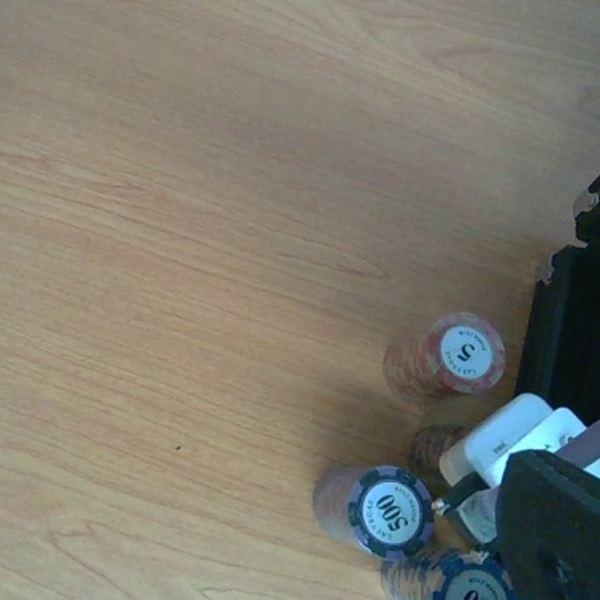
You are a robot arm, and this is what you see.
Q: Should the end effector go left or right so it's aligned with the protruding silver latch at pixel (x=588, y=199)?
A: right
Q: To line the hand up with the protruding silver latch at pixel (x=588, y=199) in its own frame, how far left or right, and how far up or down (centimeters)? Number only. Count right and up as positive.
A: (21.4, -4.2)
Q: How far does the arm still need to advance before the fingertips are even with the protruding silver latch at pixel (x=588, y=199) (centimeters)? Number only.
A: 26.5
